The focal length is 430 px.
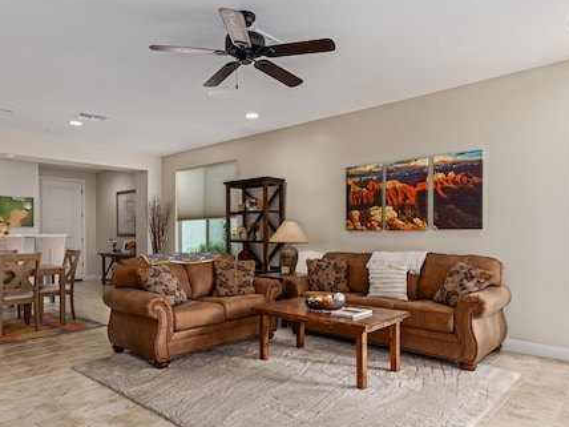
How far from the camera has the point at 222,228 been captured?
7.29 meters

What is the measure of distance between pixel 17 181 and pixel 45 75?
455cm

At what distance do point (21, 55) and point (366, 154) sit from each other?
12.3ft

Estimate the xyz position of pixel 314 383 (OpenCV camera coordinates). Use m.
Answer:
(0.23, 1.33, 3.24)

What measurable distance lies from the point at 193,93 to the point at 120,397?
319 centimetres

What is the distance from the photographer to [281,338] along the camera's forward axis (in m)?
4.70

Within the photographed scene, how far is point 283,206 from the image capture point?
247 inches

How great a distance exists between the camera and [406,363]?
372cm

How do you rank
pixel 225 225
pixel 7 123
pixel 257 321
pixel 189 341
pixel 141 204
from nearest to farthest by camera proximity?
pixel 189 341 → pixel 257 321 → pixel 7 123 → pixel 225 225 → pixel 141 204

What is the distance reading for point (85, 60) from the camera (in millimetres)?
3811

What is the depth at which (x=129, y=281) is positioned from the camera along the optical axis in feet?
13.8

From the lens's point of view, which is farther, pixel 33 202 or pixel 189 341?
pixel 33 202

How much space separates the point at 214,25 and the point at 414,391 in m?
3.09

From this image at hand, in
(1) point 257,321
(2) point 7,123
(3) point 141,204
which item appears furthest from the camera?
(3) point 141,204

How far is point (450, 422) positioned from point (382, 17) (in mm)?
2766

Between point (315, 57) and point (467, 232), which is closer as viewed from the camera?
point (315, 57)

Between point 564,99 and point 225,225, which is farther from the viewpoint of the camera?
point 225,225

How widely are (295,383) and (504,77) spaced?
11.7 feet

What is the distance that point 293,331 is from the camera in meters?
4.96

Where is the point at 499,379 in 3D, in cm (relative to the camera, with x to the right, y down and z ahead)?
(170, 132, 334)

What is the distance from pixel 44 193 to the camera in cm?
928

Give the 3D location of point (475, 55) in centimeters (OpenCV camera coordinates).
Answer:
(166, -137, 382)

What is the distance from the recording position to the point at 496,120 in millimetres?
4381
